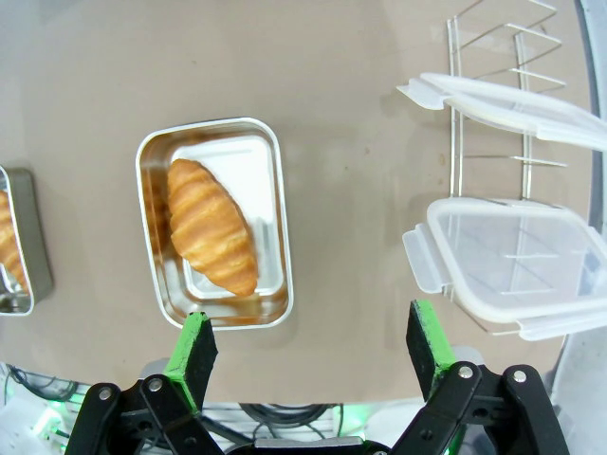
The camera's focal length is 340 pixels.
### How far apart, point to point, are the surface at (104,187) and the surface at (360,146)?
Estimated: 27.4 cm.

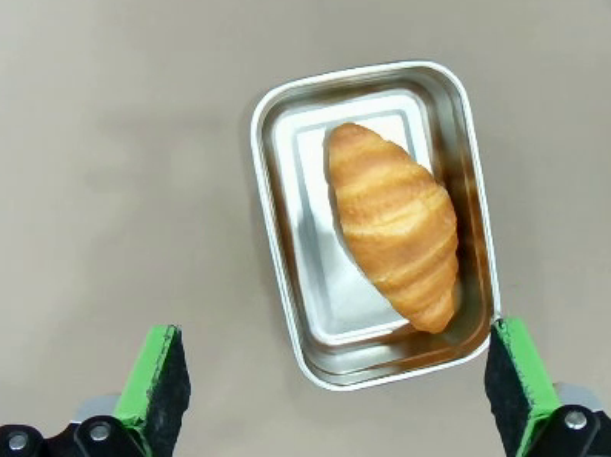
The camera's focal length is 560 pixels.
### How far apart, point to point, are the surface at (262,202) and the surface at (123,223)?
Estimated: 9.9 cm.

